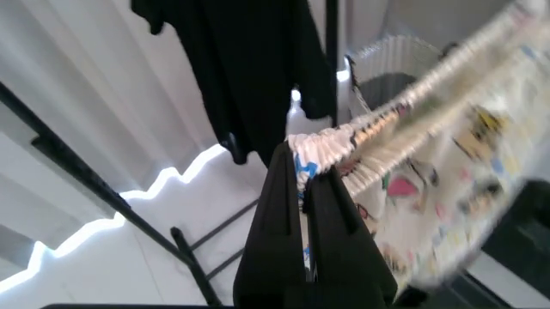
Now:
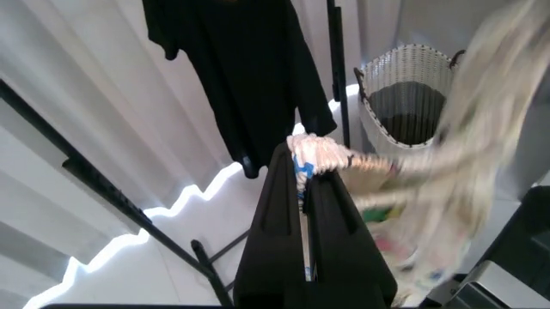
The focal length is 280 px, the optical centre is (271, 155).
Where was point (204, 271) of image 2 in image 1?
[184, 259]
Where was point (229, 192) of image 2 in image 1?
[209, 175]
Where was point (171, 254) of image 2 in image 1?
[149, 240]
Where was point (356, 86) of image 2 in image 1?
[346, 73]
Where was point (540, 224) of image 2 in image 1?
[526, 216]
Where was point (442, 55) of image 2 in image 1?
[432, 47]
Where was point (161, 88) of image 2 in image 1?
[143, 64]
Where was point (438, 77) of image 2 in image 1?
[427, 69]
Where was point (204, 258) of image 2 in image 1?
[184, 246]
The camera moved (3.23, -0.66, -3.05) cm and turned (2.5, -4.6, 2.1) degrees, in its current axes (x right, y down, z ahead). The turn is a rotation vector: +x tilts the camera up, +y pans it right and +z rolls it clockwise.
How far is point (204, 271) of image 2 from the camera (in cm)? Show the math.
Same point in image 1: (184, 259)
Lens distortion: small
Corrected for the turn = (184, 259) rotated by (-2.5, 4.6, -2.1) degrees = (211, 274)
Disparity in x = 211 - 204 = 7 px, too small to triangulate
Depth ≈ 100.8 cm
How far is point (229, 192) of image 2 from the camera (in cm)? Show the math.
Same point in image 1: (209, 175)
Lens distortion: small
Corrected for the turn = (209, 175) rotated by (-2.5, 4.6, -2.1) degrees = (233, 189)
Disparity in x = 233 - 229 = 4 px, too small to triangulate
Depth ≈ 131.6 cm
